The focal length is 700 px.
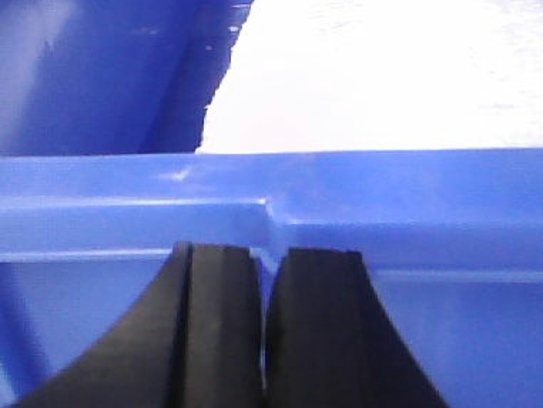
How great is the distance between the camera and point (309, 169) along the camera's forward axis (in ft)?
0.48

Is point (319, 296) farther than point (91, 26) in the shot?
No

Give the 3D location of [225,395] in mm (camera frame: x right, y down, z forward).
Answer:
(-5, 23, 86)

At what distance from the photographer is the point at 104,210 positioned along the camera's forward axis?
0.14m

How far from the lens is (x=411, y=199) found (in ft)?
0.45

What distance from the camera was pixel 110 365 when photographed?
0.09 metres

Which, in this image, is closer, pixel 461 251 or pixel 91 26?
pixel 461 251

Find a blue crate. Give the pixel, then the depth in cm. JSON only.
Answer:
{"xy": [91, 116], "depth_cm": 33.7}

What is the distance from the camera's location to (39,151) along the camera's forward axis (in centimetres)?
27.2

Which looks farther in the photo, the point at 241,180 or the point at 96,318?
the point at 96,318

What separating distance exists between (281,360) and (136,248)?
0.07m

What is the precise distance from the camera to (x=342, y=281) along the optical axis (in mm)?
105

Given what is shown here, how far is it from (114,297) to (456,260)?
0.276ft

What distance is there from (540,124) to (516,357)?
162 mm

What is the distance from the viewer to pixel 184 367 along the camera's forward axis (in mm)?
89

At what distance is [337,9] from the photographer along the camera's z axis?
1.389ft

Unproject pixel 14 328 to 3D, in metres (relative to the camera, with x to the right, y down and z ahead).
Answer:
(-0.068, 0.033, 0.188)

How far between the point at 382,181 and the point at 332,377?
63 millimetres
